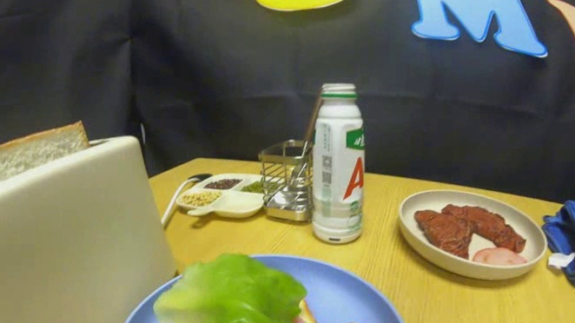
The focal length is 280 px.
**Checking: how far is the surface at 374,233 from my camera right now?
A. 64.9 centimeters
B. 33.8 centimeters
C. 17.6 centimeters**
B.

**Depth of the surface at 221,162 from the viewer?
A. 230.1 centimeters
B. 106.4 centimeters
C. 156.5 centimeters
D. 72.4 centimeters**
D.

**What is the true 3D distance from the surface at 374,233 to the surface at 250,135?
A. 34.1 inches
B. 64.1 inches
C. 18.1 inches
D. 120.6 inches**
C.

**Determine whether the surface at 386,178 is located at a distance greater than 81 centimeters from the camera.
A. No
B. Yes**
A.

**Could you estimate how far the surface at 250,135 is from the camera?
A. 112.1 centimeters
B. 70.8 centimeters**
B.

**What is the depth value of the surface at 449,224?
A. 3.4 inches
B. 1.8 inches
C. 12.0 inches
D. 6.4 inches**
C.

